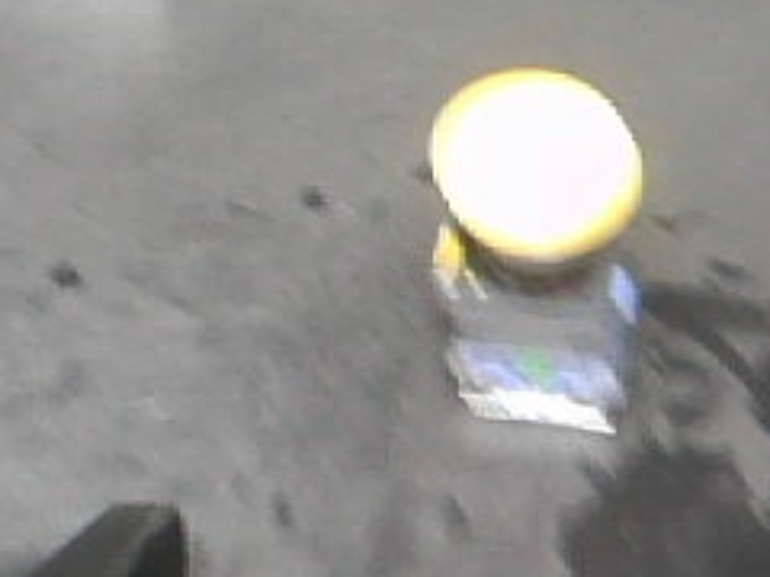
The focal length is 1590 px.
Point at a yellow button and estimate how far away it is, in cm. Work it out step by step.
Position in the image: (537, 158)
Opposite edges: (449, 209), (624, 122)
Size in pixels = sqrt((624 - 449)^2 + (209 - 122)^2) = 195 px
Real size: about 3.9 cm
Depth = focal length * real size / size in pixels = 1590 * 3.9 / 195 = 31.8 cm
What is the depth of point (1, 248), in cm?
38.4
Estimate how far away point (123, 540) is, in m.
0.107
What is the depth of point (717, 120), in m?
0.410
